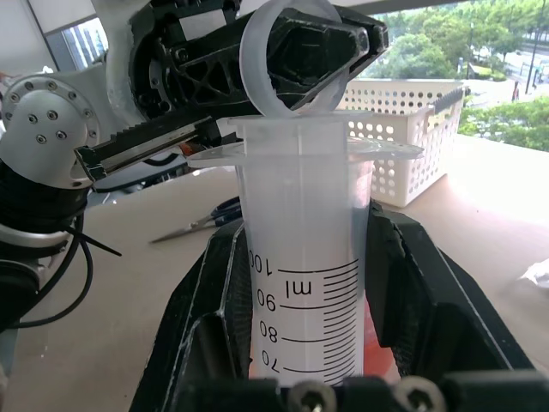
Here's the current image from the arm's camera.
1. From the surface at <245, 166>, how far is the surface at <313, 187>, in metres? Just the number.
0.017
2. depth of the surface at <304, 361>
(in metres) Just the number.
0.091
3. What's the spatial distance between the surface at <286, 276> and the surface at <456, 198>, in metres? Just the number.
0.474
4. Where along the depth axis is the surface at <313, 187>, counting from the camera, in metres? Just the number.
0.079
5. Estimate how far from the lens the surface at <310, 305> is. (in metres) Just the number.
0.087
6. What is the distance between the camera and the surface at <245, 166>, in metres? Just the number.
0.081
7. Work out how far the surface at <286, 276> is from the camera's viewpoint. (in metres) Just the number.
0.085
8. I'd like to know the distance between the surface at <310, 305> and the surface at <272, 324>. (in metres) Just the number.
0.012
